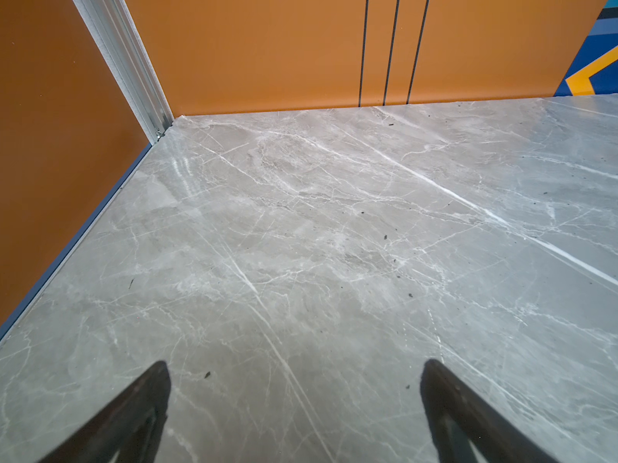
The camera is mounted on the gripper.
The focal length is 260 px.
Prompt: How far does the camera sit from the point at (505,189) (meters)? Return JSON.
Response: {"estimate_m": 0.255}

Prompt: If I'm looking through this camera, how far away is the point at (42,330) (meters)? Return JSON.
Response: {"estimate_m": 0.194}

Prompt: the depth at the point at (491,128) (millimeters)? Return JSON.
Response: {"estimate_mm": 323}

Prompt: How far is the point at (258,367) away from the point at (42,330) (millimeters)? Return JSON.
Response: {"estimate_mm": 175}

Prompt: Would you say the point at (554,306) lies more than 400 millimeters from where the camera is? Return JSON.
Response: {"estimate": false}

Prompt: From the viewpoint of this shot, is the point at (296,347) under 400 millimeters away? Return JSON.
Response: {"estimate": true}

